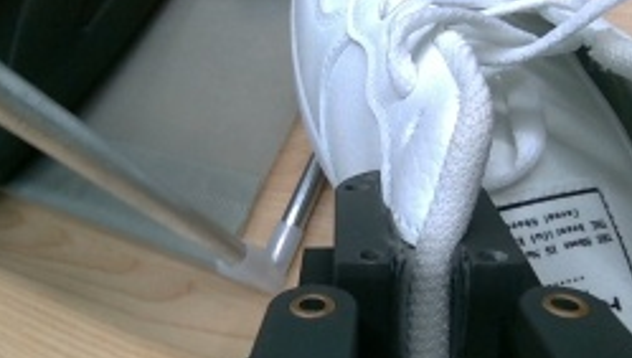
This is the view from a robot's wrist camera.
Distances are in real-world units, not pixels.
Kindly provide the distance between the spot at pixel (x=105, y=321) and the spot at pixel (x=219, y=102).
My estimate is 0.114 m.
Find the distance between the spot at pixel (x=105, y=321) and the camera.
Around 0.251 m.
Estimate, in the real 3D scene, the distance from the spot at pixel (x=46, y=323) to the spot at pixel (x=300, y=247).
Roughly 0.128 m.
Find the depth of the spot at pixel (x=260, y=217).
Close to 0.240 m.
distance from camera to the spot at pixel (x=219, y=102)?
0.278 m.
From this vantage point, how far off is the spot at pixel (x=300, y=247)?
I'd estimate 0.229 m.
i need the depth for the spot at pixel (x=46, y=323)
Estimated at 0.263 m.
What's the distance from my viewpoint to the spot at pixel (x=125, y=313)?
About 0.249 m from the camera.
